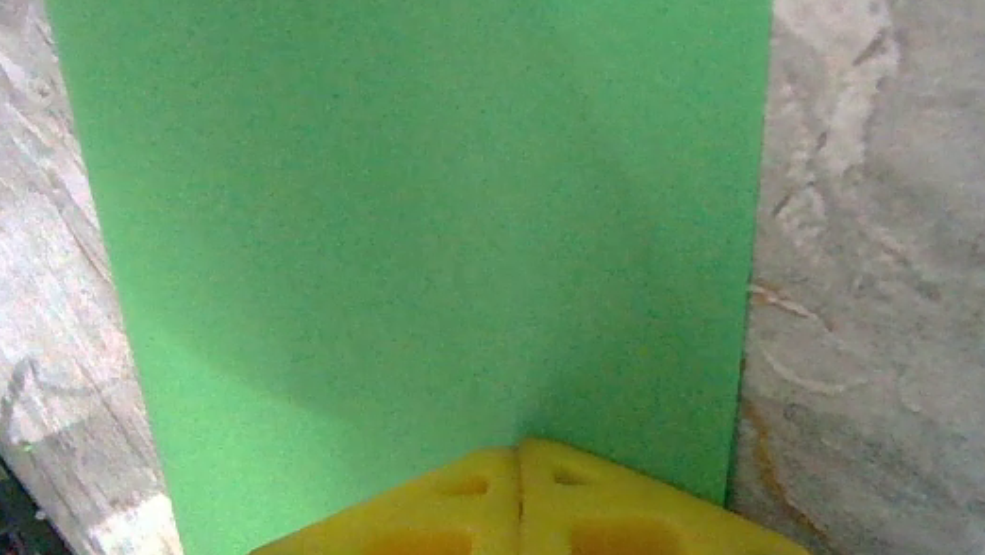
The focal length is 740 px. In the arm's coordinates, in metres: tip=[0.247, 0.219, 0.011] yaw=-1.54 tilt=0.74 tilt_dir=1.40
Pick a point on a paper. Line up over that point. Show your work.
Paper: at (399, 87)
Going straight down, the gripper lands at: (524, 478)
Error right in the picture ~ -0.016 m
Error up in the picture ~ 0.049 m
Picture right, in the arm's axes = (cos(yaw), sin(yaw)) = (cos(-1.54), sin(-1.54)) = (0.031, -1.000)
Picture up, in the arm's axes = (-sin(yaw), cos(yaw)) = (1.000, 0.031)
Move = error right * picture right + error up * picture up = -0.016 * (0.031, -1.000) + 0.049 * (1.000, 0.031) = (0.049, 0.018) m
New position = tip + move = (0.247, 0.219) + (0.049, 0.018) = (0.296, 0.237) m
Distance to move = sqrt(0.049**2 + 0.018**2) = 0.052 m
Lined up already (within 0.02 m)? 0.052 >= 0.02, so no
